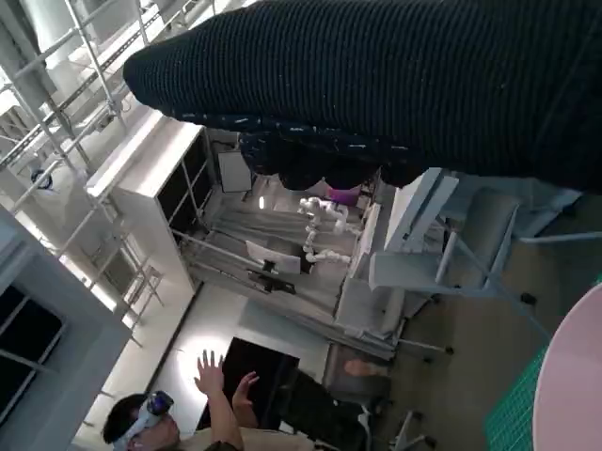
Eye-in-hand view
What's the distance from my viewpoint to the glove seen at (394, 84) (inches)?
The camera is 2.9 inches from the glove seen at (394, 84).

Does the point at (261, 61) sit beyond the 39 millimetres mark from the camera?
Yes

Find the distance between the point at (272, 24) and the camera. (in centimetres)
Roughly 8.2 centimetres.

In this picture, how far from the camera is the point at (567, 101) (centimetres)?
Around 6.1 centimetres.

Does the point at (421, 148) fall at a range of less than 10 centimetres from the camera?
Yes

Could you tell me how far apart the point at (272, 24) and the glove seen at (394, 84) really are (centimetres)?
approx 3.0 centimetres

